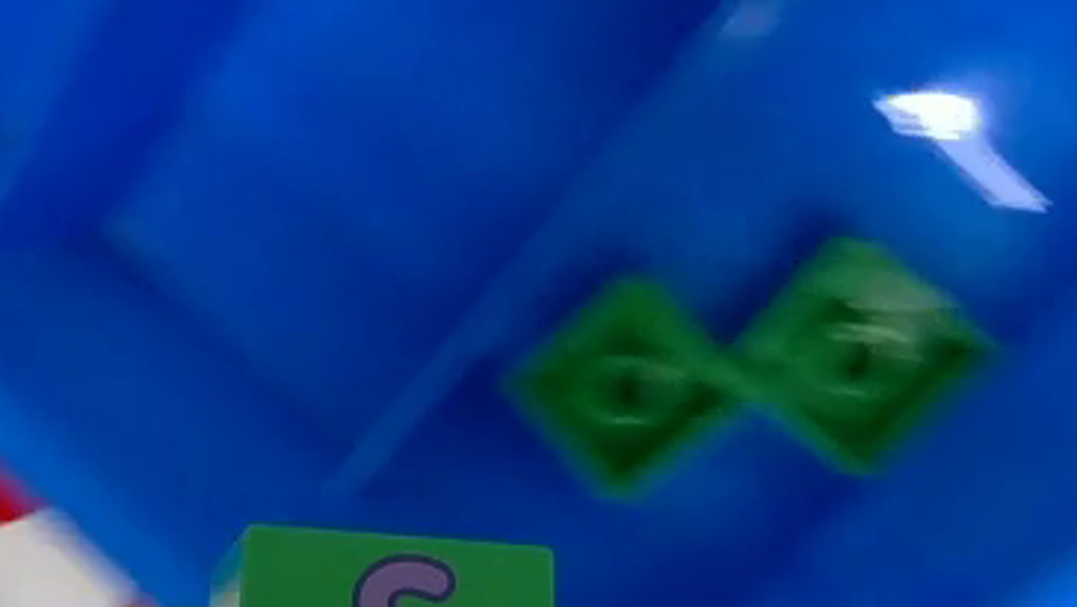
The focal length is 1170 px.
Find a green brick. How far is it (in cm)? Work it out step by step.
Location: (856, 353)
Edge pixels: (791, 429), (921, 283)
Apparent size = sqrt((921 - 791)^2 + (429 - 283)^2) = 195 px
True size ≈ 3.3 cm
Depth = focal length * true size / apparent size = 1170 * 3.3 / 195 = 19.8 cm
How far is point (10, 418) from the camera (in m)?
0.19
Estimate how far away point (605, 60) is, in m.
0.22
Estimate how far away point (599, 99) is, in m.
0.22
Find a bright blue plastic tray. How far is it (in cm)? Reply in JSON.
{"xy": [205, 93], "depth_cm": 24.6}
